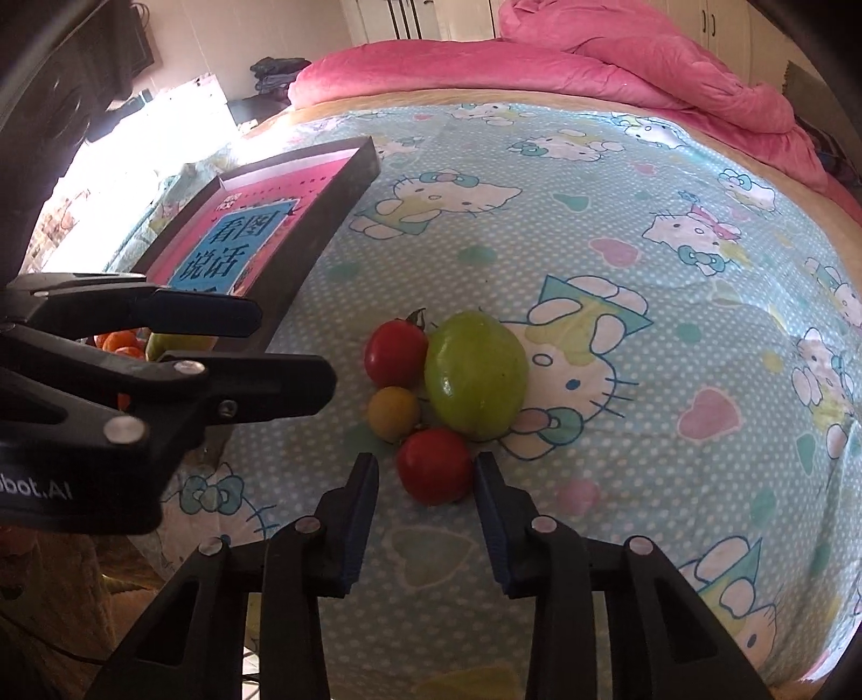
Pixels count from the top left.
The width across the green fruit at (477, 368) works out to 40 millimeters.
